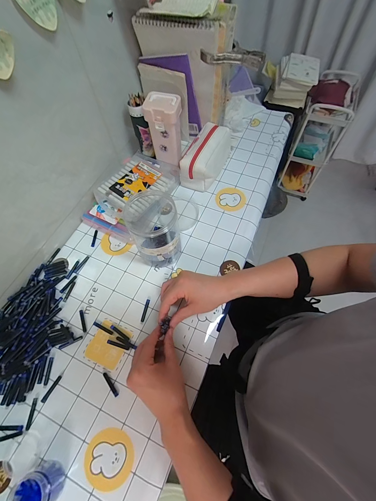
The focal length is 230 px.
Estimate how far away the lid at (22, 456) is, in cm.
37.0
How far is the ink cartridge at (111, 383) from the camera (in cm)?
41.0
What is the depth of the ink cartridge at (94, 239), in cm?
55.9
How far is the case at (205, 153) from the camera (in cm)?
62.6
